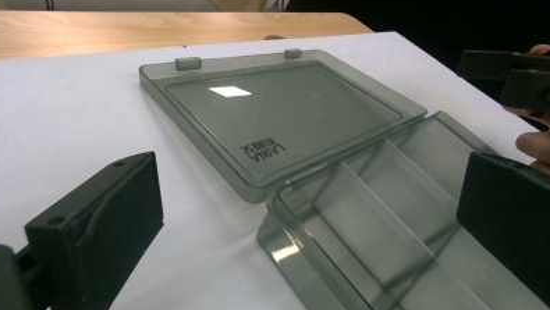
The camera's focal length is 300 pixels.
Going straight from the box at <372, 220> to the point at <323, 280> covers 5 centimeters.
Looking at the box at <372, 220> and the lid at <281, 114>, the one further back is the lid.
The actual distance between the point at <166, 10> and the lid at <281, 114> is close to 185 centimeters.
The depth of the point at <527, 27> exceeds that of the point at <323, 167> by 59 centimeters.
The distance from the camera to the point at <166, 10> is 177 centimeters.
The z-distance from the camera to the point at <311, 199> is 18 centimeters.
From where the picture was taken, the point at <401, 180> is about 19 centimeters away.
